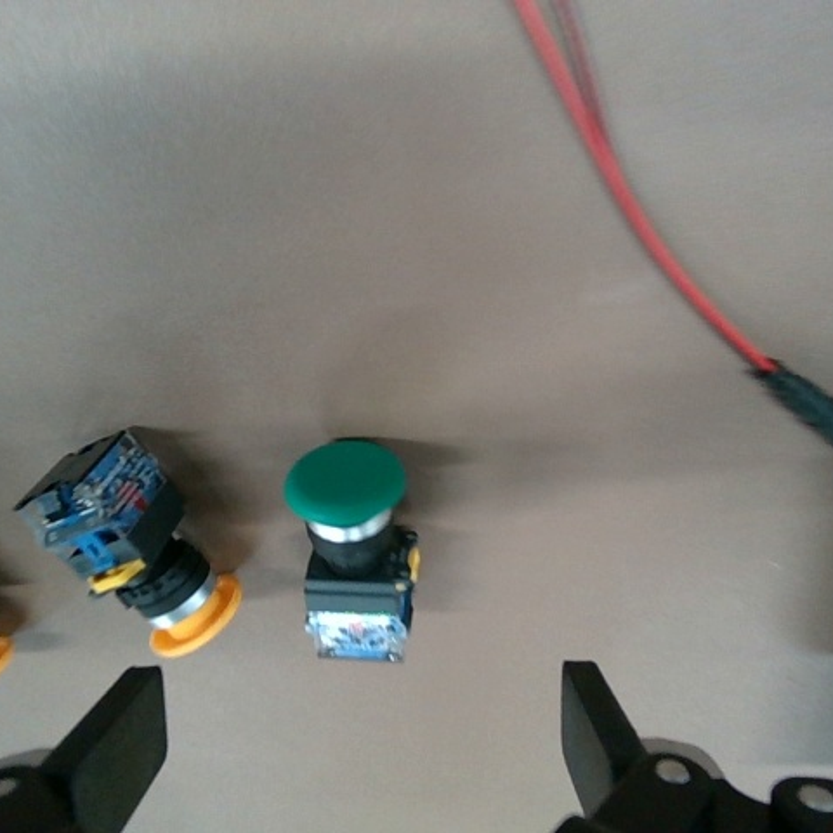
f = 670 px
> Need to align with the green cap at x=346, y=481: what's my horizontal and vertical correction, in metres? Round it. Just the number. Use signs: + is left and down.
(0.01, -0.04)
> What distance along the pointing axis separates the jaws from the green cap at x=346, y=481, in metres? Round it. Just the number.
0.05
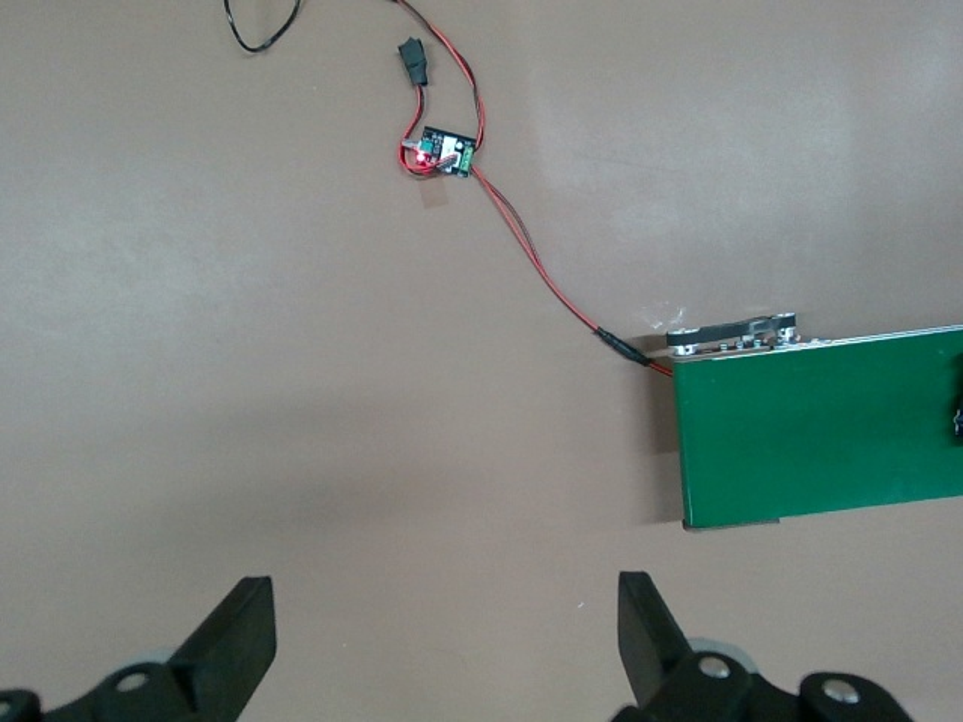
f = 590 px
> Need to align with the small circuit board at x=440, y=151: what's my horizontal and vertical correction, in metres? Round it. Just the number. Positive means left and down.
(0.03, -0.23)
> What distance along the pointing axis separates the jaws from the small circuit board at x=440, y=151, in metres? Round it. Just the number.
0.38
